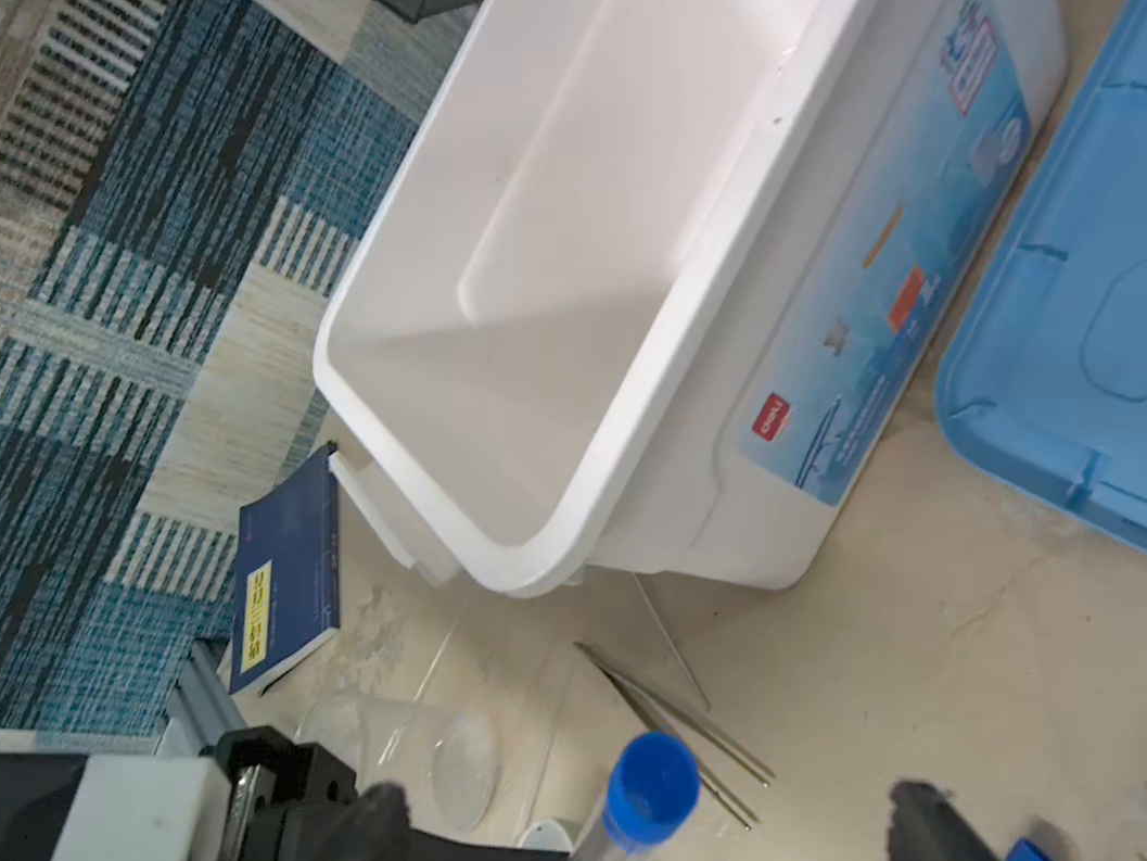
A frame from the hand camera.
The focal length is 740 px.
**width of the blue lid @ (650, 797)? I need it in cm. Format: JSON**
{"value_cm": 1.5}

**Pick the nearer of the metal tweezers @ (635, 693) and the white bin @ (678, 444). Format: JSON**
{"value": "white bin"}

**What is the depth value of the blue lid @ (650, 797)? I need it in cm. Format: JSON**
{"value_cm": 13.3}

